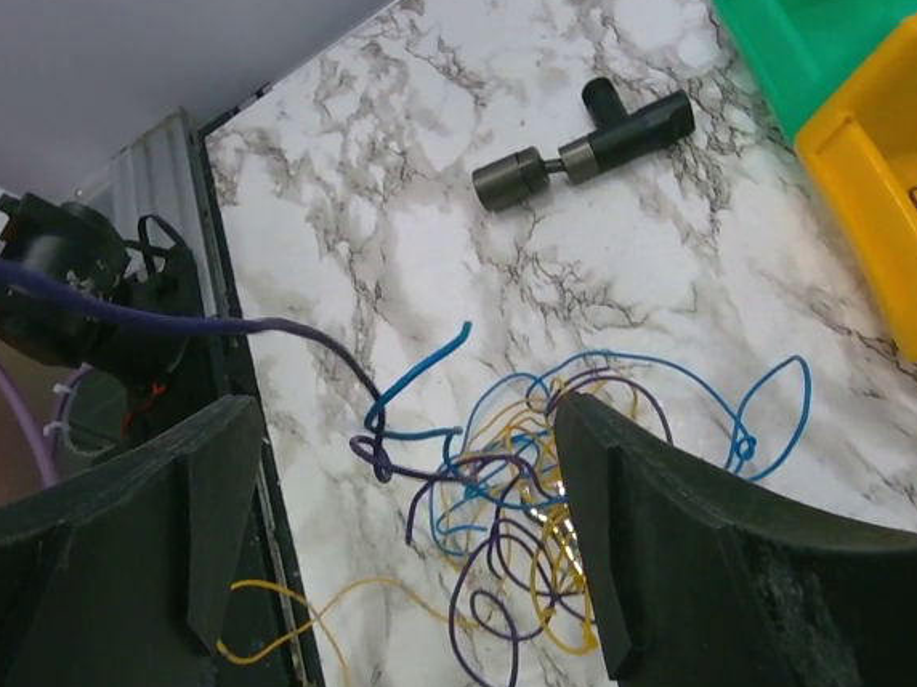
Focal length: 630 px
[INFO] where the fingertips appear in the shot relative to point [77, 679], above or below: Above
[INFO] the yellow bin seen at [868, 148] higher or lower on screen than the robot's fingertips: Higher
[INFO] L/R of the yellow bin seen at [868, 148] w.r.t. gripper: Right
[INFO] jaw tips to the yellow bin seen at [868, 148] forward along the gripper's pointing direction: 14.6cm
